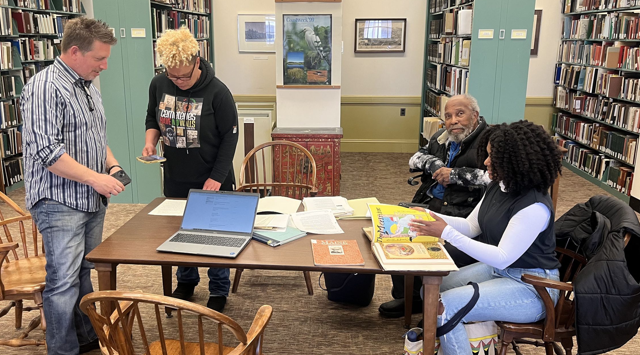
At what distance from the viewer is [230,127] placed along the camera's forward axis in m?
2.91

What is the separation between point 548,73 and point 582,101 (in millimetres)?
850

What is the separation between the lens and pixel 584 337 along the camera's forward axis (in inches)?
80.0

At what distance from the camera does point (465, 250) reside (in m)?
2.13

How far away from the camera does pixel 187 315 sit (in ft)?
10.1

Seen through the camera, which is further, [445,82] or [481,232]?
[445,82]

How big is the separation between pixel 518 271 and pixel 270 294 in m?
1.61

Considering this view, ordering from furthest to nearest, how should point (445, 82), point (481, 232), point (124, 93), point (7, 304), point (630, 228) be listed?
1. point (445, 82)
2. point (124, 93)
3. point (7, 304)
4. point (481, 232)
5. point (630, 228)

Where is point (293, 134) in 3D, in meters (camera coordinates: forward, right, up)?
(5.00, -0.24, 0.39)

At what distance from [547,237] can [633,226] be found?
0.30 meters

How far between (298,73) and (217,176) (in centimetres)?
249

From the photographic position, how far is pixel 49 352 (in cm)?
227

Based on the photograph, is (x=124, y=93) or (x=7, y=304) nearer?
(x=7, y=304)

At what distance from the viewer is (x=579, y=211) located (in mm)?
2410

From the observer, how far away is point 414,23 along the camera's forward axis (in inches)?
297

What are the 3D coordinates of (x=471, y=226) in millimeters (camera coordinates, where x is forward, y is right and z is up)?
(2460, 680, -222)

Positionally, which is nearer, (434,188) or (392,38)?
(434,188)

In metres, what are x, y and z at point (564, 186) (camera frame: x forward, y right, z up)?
(6.10, 2.70, -0.10)

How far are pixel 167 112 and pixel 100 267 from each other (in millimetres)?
1081

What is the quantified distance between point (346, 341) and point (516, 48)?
3.48m

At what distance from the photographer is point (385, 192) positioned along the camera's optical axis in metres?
5.78

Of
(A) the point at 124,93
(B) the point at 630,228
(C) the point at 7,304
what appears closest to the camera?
(B) the point at 630,228

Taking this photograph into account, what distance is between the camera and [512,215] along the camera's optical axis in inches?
85.0
